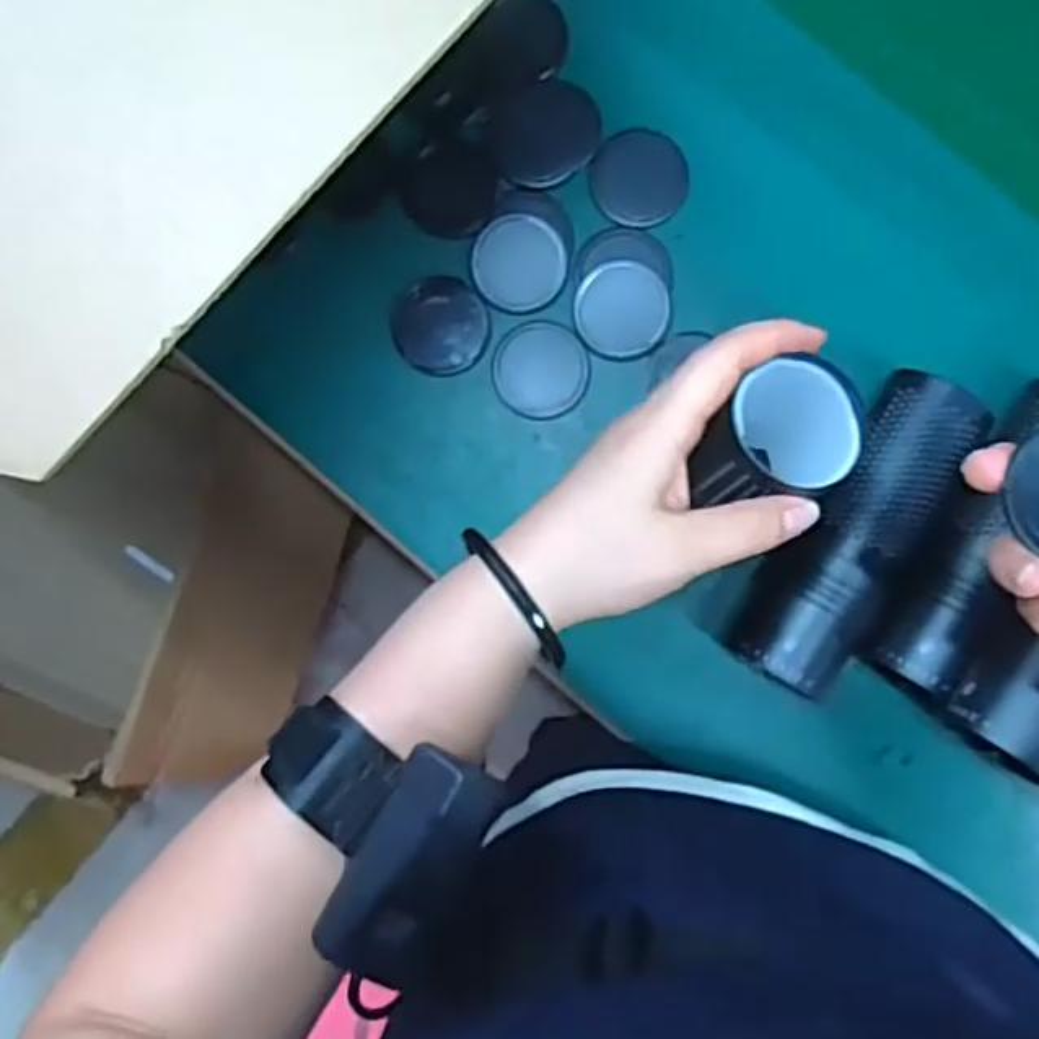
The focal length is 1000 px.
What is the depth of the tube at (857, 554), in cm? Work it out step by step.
Edges: (965, 390), (766, 676)
Actual size ≈ 17.4 cm
Apparent size = √((965 - 766)² + (676 - 390)²) = 348 px
Depth = focal length · actual size / apparent size = 1000 · 17.4 / 348 = 50.0 cm
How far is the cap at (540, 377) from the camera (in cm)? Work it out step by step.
Edges: (540, 320), (540, 420)
Actual size ≈ 5.3 cm
Apparent size = 420 - 320 = 100 px
Depth = focal length · actual size / apparent size = 1000 · 5.3 / 100 = 53.0 cm
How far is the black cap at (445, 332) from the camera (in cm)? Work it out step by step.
Edges: (439, 275), (439, 376)
Actual size ≈ 5.4 cm
Apparent size = 376 - 275 = 101 px
Depth = focal length · actual size / apparent size = 1000 · 5.4 / 101 = 53.5 cm
